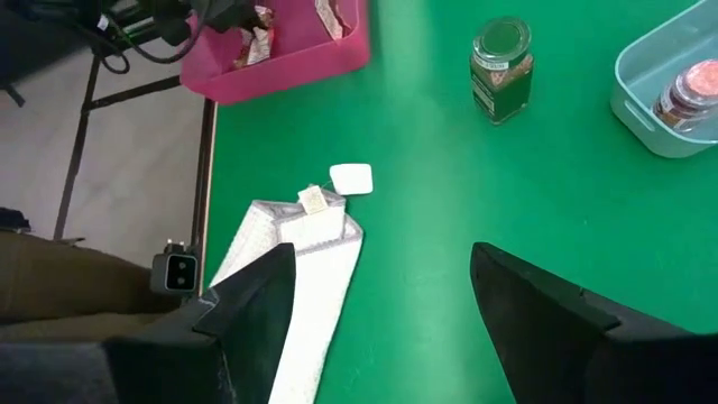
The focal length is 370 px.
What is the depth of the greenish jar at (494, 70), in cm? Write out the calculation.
Physical size ≈ 5.0 cm
Endpoints: (472, 73), (532, 67)
Size in the image = √((532 - 472)² + (73 - 67)²) = 60 px
Depth = focal length · physical size / size in the image = 370 · 5.0 / 60 = 30.8 cm
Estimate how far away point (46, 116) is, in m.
2.170
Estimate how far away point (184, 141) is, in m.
1.689
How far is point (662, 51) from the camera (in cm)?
32.6
